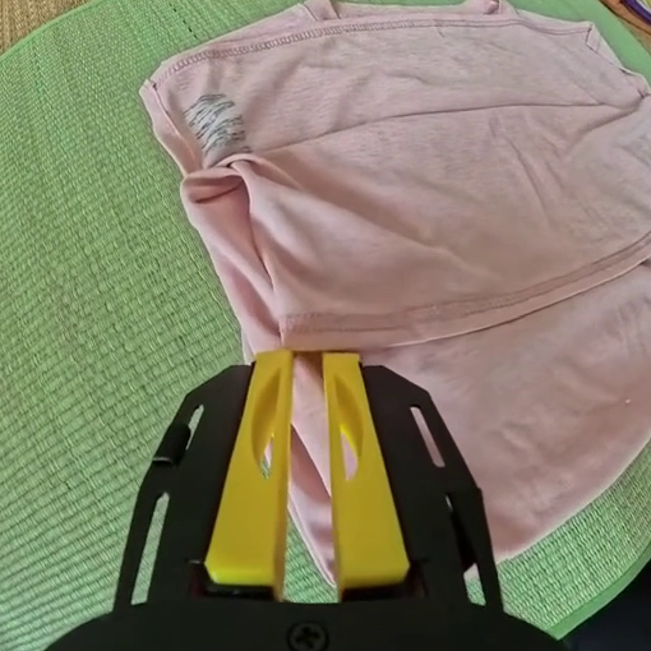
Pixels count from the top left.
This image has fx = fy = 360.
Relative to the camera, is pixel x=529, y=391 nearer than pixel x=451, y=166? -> yes
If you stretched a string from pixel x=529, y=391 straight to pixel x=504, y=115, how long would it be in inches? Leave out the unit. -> 8.4
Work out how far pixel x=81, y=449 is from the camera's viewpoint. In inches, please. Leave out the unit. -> 7.0
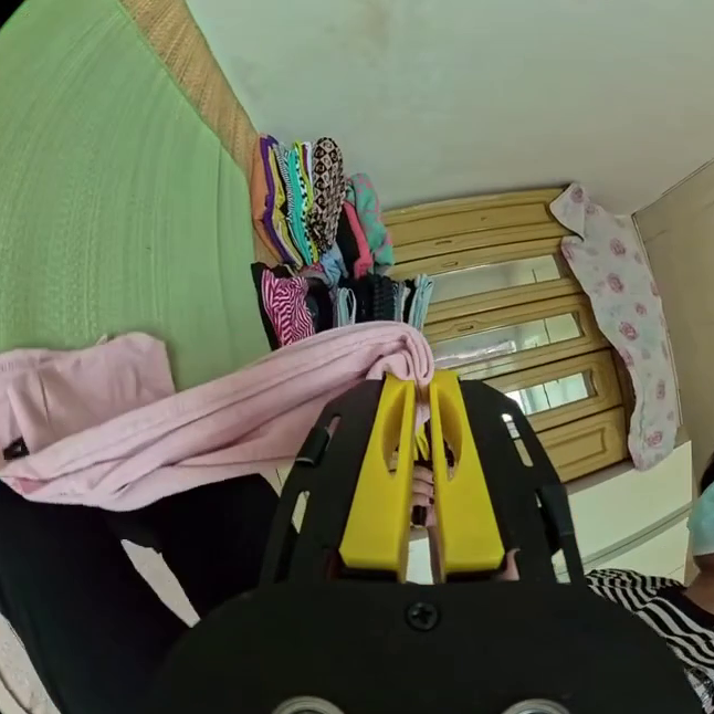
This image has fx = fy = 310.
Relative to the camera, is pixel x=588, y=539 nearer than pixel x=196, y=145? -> no
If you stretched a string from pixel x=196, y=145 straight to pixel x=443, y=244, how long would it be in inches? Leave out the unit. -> 51.3
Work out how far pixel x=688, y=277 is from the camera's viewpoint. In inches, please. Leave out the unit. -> 57.3
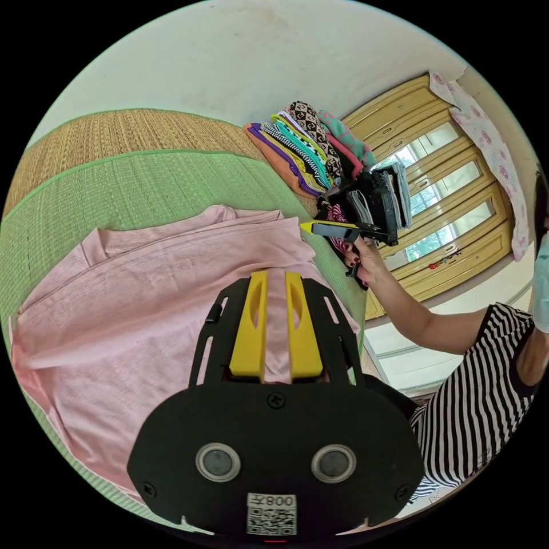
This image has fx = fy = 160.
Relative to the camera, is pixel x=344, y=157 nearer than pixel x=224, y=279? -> no
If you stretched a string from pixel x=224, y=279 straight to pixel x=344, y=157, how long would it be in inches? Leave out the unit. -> 36.7
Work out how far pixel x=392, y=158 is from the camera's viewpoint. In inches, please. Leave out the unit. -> 29.9
